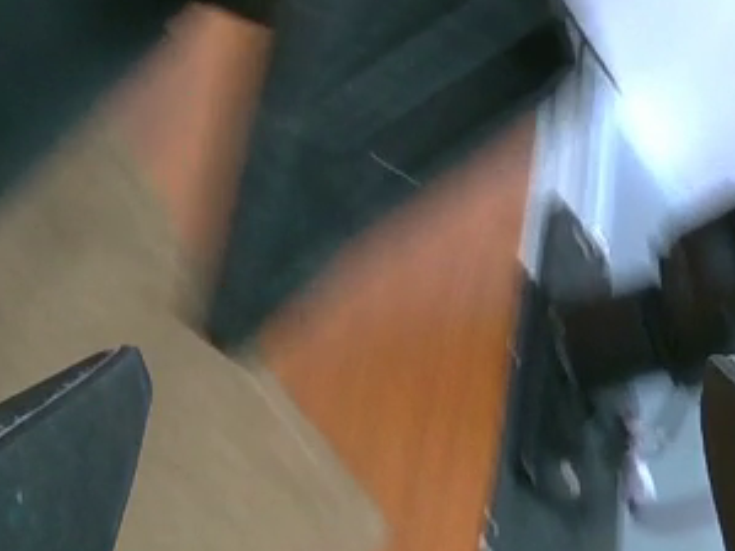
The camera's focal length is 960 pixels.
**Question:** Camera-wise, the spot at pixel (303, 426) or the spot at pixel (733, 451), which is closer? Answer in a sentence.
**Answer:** The spot at pixel (733, 451) is closest.

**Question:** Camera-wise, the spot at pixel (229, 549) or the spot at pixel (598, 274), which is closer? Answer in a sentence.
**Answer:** The spot at pixel (229, 549) is closest.

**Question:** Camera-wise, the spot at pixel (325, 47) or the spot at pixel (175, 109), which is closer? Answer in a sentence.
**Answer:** The spot at pixel (325, 47) is closest.

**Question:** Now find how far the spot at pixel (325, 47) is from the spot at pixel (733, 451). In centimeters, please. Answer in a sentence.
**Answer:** It comes to 8.3 centimeters.

